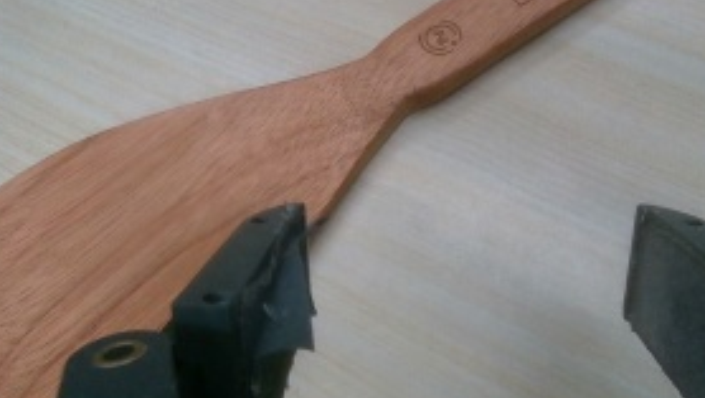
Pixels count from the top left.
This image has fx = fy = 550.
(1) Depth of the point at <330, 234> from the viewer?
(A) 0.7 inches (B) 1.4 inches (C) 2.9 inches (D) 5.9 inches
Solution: D
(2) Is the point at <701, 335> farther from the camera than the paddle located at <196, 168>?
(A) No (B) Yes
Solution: A
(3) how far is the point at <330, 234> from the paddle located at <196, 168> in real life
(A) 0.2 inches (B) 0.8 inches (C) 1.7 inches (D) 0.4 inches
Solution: C
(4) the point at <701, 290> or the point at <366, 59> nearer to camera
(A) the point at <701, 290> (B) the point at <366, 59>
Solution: A
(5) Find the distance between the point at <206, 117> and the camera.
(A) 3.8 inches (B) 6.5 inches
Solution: B
